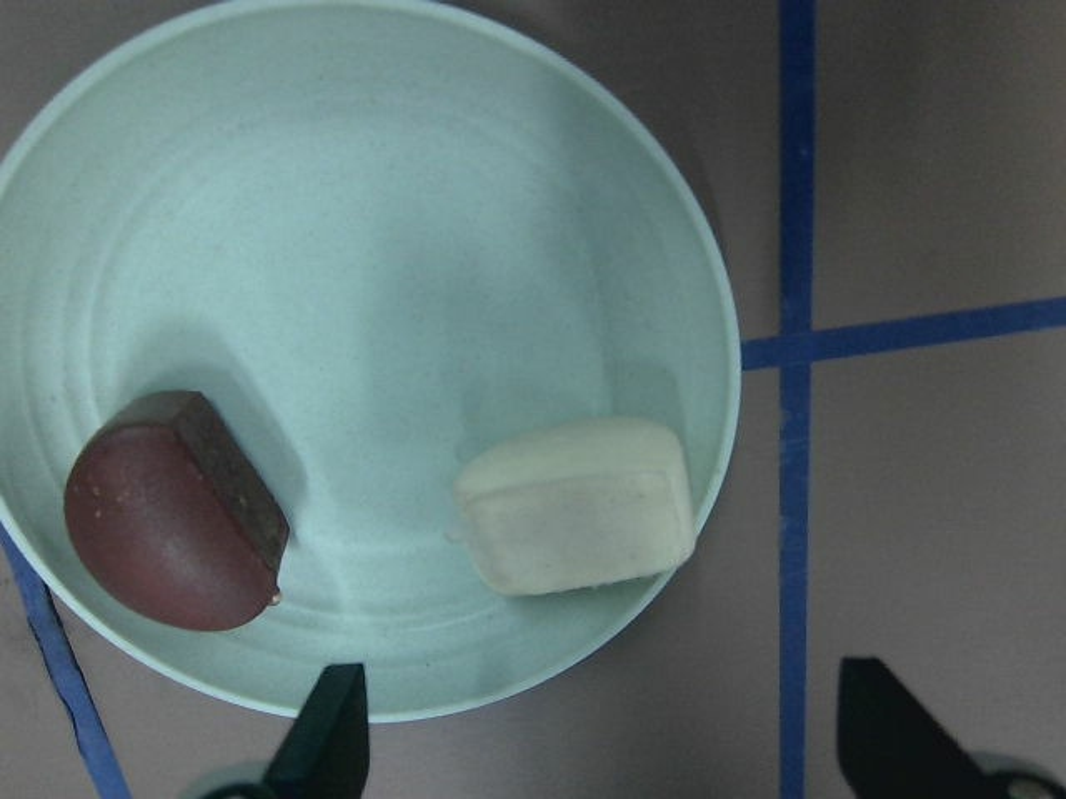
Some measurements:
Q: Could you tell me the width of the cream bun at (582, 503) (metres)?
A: For the cream bun at (582, 503), the width is 0.06 m.
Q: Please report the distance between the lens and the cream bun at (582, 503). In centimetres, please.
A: The cream bun at (582, 503) has a depth from the camera of 20 cm.
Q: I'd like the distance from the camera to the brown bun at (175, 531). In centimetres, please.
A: Seen from the camera, the brown bun at (175, 531) lies at a depth of 19 cm.
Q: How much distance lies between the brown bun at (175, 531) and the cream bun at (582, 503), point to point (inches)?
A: The brown bun at (175, 531) and the cream bun at (582, 503) are 4 in apart.
